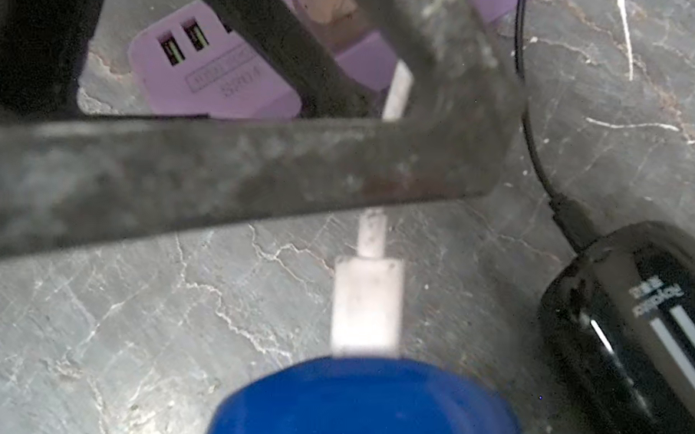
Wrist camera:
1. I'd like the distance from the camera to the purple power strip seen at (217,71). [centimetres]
The purple power strip seen at (217,71) sits about 17.8 centimetres away.
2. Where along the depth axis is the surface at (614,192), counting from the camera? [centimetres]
Depth: 18.3 centimetres.
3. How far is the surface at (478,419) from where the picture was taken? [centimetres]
It's roughly 7.6 centimetres from the lens.
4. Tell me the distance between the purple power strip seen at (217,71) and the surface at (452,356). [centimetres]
I get 11.9 centimetres.
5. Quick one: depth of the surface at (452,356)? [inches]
About 6.7 inches.
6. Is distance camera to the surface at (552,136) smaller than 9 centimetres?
no
